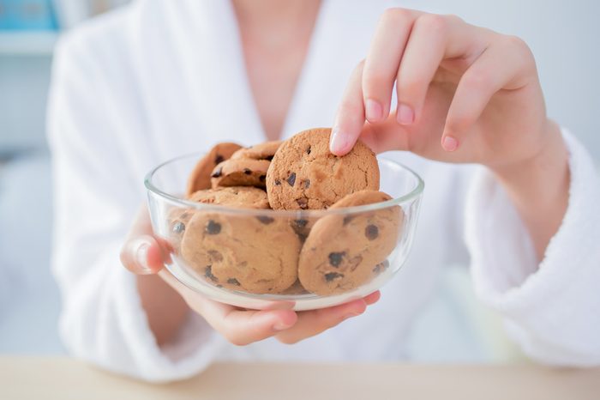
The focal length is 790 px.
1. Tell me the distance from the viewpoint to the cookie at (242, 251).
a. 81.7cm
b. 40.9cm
b. 40.9cm
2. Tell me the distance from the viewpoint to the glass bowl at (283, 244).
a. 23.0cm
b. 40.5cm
b. 40.5cm
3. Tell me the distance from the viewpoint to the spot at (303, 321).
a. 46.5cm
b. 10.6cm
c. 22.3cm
a. 46.5cm
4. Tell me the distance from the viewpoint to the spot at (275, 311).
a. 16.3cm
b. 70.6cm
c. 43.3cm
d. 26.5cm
c. 43.3cm
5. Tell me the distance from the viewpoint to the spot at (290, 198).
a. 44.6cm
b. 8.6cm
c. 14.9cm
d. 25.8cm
a. 44.6cm
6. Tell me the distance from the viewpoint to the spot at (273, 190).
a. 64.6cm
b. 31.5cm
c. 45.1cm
c. 45.1cm
